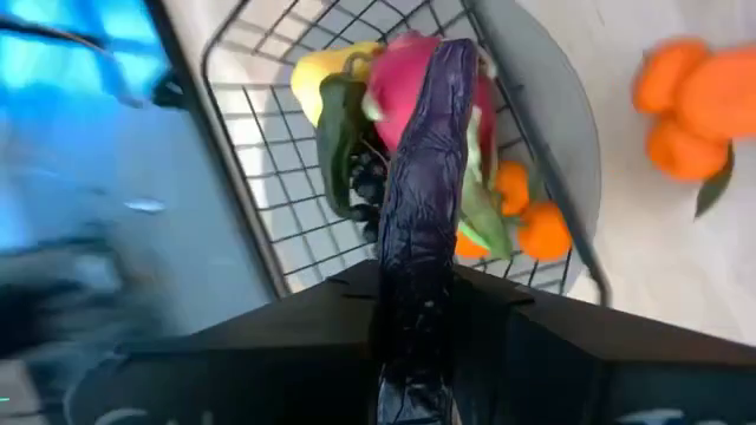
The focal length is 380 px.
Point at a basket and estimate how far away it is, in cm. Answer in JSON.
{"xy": [248, 78], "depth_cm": 51.8}
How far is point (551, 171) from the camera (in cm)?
29.1
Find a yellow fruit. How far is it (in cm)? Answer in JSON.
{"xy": [321, 64], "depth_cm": 32.1}
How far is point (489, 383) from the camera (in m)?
0.069
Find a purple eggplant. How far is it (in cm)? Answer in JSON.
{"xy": [423, 196], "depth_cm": 8.5}
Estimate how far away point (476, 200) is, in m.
0.250
